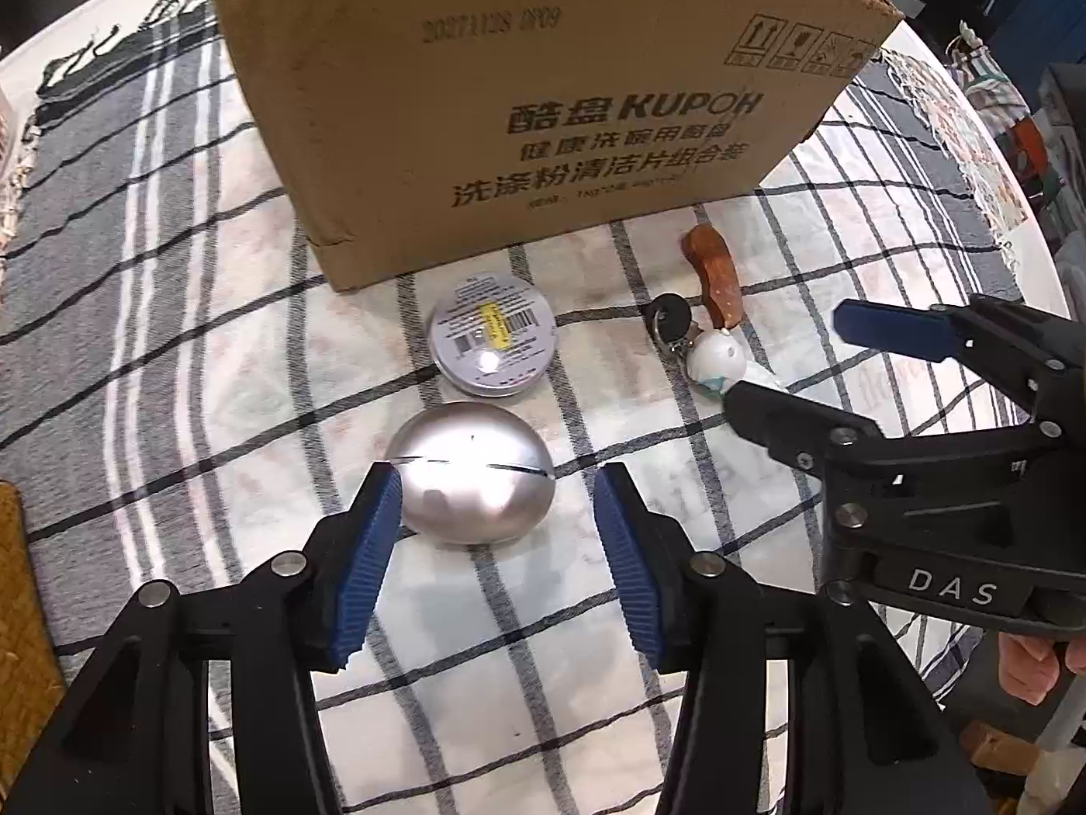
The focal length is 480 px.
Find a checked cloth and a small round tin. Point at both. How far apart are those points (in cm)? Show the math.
Checked cloth: at (194, 399), depth ≈ 18.0 cm
Small round tin: at (492, 332), depth ≈ 18.3 cm
Offset in the image plane ≈ 13.5 cm
Depth offset = 18.3 - 18.0 = 0.3 cm
Distance = √(offset in the image plane² + depth offset²) = √(13.5² + 0.3²) = 13.5 cm
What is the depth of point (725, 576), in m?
0.072
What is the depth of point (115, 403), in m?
0.174
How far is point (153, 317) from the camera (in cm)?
18.7
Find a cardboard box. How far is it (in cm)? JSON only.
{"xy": [487, 38], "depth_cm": 9.2}
